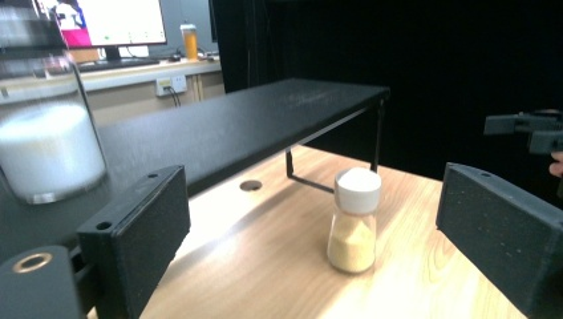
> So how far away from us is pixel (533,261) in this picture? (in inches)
about 2.6in
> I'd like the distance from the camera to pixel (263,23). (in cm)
about 154.8cm
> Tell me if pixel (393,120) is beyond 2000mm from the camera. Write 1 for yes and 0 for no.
0
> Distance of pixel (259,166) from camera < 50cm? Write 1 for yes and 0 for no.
0
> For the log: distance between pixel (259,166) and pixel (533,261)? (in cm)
about 81.1cm
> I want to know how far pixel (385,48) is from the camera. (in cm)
about 117.9cm
